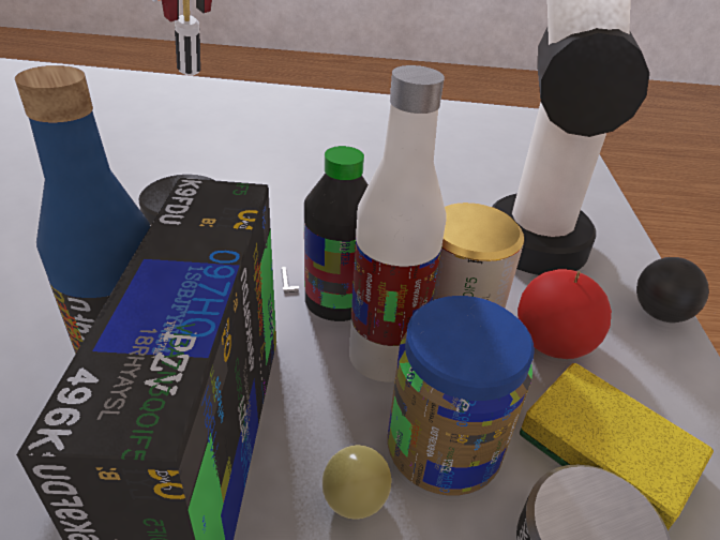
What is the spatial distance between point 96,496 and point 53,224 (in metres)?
0.151

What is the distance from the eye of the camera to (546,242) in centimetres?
54.8

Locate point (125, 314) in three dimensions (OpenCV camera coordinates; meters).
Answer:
(-0.110, 0.021, 0.280)

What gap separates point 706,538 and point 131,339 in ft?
1.205

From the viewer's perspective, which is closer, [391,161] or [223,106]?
[391,161]

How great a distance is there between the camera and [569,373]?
427mm

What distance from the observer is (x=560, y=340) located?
0.437 m

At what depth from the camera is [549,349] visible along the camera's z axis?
17.68 inches

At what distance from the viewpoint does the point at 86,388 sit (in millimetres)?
245

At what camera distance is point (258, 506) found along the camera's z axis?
0.365 m

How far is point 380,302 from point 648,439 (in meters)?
0.208

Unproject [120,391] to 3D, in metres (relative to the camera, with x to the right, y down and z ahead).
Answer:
(-0.098, 0.050, 0.245)

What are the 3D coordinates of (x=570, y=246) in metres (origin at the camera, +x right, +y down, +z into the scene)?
(0.205, -0.022, 0.544)

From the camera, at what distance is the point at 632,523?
32.6cm

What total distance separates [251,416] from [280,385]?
0.210 feet

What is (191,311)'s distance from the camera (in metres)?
0.284

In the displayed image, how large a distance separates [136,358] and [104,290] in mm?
94

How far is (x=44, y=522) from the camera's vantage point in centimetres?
35.3

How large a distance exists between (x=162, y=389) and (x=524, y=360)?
0.191 meters
